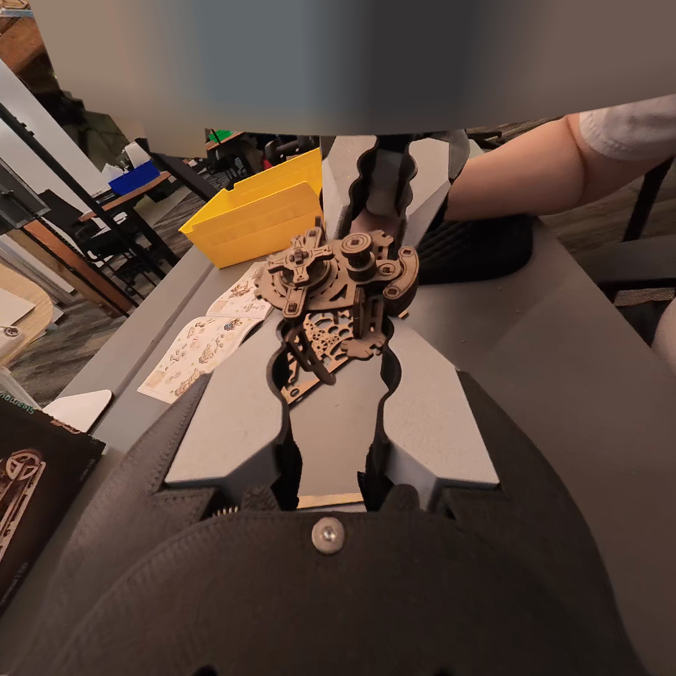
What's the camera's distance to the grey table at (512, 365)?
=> 22.6cm
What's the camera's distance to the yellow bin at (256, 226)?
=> 52.0cm
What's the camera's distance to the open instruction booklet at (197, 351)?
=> 40.5cm
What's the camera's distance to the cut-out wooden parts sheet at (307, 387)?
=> 28.3cm
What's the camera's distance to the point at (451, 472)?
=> 6.4cm
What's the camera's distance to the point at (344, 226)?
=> 14.3cm
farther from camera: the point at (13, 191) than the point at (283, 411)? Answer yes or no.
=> Yes
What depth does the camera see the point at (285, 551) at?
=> 4.8cm
